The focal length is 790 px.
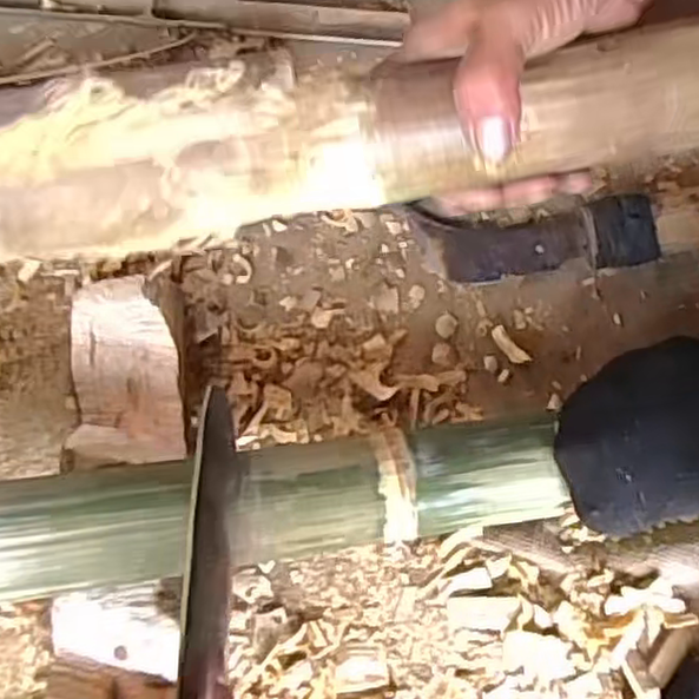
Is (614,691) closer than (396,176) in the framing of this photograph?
No

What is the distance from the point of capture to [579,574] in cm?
49.1

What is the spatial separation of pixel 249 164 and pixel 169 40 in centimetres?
38.5

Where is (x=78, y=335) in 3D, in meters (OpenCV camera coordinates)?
(-0.176, -0.015, 0.536)

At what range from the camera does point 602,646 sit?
47.6 cm

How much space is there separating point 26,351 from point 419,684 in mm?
332

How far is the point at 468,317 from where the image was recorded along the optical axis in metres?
0.559

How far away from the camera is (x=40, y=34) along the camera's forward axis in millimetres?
661

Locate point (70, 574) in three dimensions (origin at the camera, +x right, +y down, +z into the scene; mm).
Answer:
(-136, 104, 428)

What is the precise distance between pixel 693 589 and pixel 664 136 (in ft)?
0.959

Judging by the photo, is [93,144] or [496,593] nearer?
[93,144]

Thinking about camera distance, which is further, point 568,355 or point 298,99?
point 568,355

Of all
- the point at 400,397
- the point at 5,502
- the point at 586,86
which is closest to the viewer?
the point at 586,86

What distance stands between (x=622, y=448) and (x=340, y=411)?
187mm

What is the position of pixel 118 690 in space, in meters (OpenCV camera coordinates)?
(-0.121, 0.174, 0.476)

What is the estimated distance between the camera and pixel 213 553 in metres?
0.415

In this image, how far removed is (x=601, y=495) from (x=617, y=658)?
10.3 centimetres

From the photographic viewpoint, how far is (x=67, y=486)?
43.6 centimetres

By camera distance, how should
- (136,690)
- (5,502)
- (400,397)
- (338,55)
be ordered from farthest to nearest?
(338,55) → (400,397) → (136,690) → (5,502)

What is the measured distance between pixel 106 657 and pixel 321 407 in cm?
18.0

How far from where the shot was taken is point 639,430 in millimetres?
433

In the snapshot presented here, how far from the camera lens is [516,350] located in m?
0.536

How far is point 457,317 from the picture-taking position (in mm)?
560
